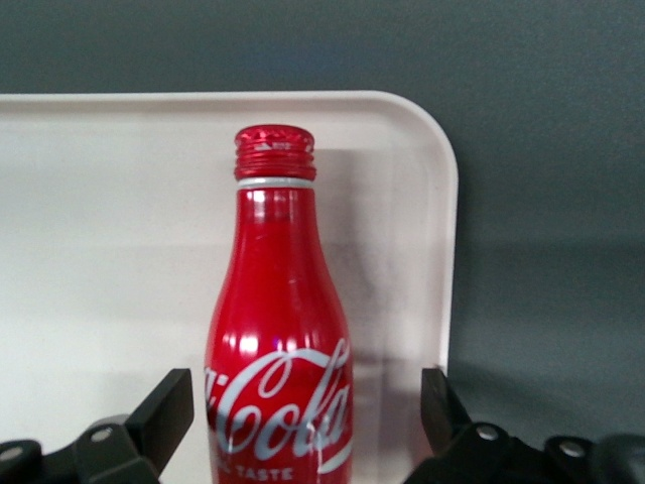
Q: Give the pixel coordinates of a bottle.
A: x=280, y=333
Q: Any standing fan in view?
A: no
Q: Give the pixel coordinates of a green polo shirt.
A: no green polo shirt in view
